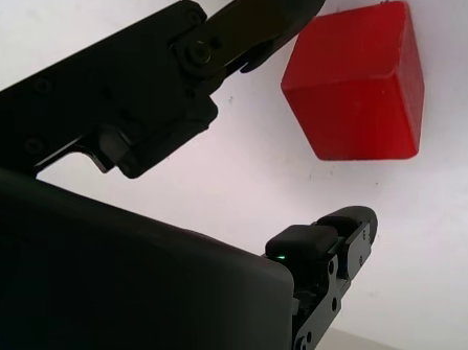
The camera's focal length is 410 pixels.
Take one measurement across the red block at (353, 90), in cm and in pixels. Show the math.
Actual span ≈ 6.7 cm
Endpoints: (340, 12), (366, 159)
Span in the image = √((366 − 340)² + (159 − 12)²) = 149 px
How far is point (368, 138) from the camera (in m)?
0.179
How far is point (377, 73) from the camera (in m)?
0.153
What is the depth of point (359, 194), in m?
0.310
